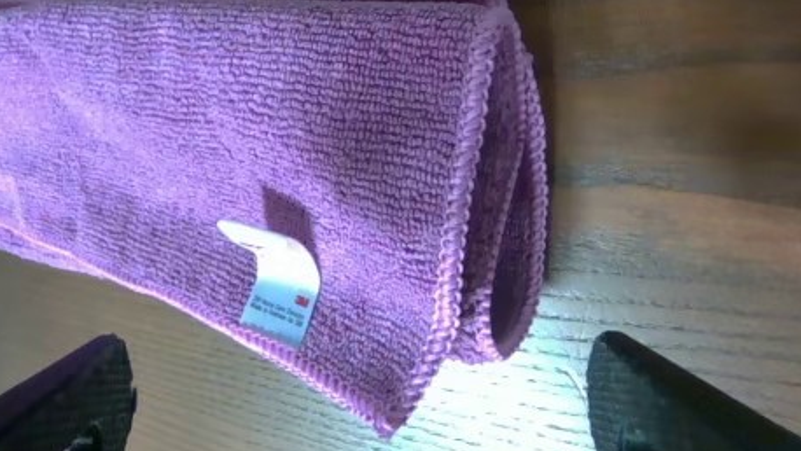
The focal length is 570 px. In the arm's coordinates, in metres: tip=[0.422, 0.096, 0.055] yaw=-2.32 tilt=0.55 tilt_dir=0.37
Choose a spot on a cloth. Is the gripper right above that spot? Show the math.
Cloth: at (296, 98)
Going straight down, the gripper lands at: (415, 313)
Error right in the image ≈ -0.029 m
Error up in the image ≈ 0.043 m
Image right, in the arm's axes = (cos(yaw), sin(yaw)) = (cos(-2.32), sin(-2.32)) = (-0.681, -0.732)
Image up, in the arm's axes = (-sin(yaw), cos(yaw)) = (0.732, -0.681)
Move = error right × image right + error up × image up = -0.029 × (-0.681, -0.732) + 0.043 × (0.732, -0.681) = (0.051, -0.008) m
New position = tip + move = (0.422, 0.096) + (0.051, -0.008) = (0.473, 0.088) m
Distance to move = √(0.051² + (-0.008)²) = 0.052 m
Lined up (within 0.02 m)? 0.052 ≥ 0.02, so no
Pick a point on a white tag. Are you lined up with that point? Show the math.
White tag: at (277, 313)
Going straight down, the gripper lands at: (415, 313)
Error right in the image ≈ -0.039 m
Error up in the image ≈ -0.011 m
Image right, in the arm's axes = (cos(yaw), sin(yaw)) = (cos(-2.32), sin(-2.32)) = (-0.681, -0.732)
Image up, in the arm's axes = (-sin(yaw), cos(yaw)) = (0.732, -0.681)
Move = error right × image right + error up × image up = -0.039 × (-0.681, -0.732) + (-0.011) × (0.732, -0.681) = (0.019, 0.036) m
New position = tip + move = (0.422, 0.096) + (0.019, 0.036) = (0.441, 0.132) m
Distance to move = √(0.019² + 0.036²) = 0.041 m
Lined up (within 0.02 m)? 0.041 ≥ 0.02, so no
